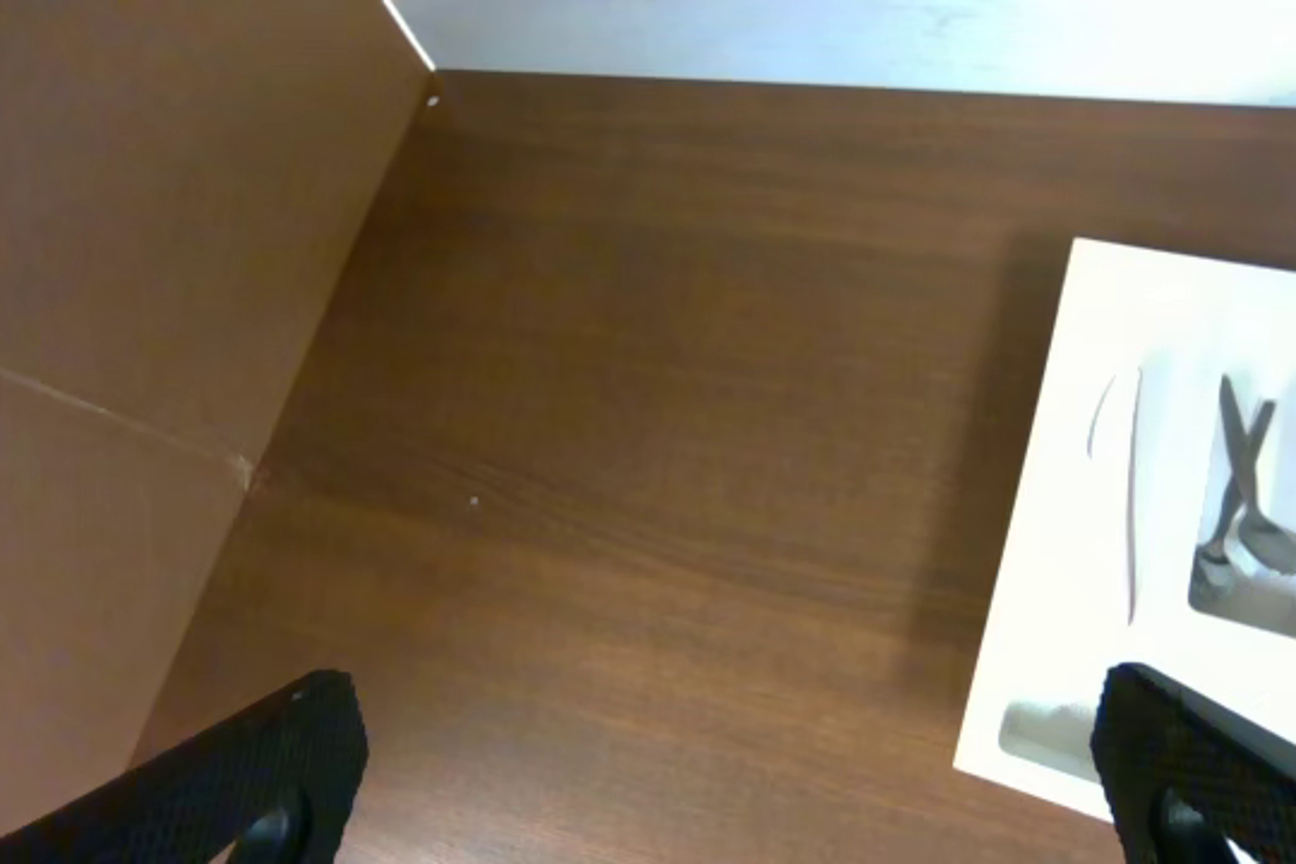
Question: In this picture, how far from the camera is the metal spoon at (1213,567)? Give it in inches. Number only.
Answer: 18.0

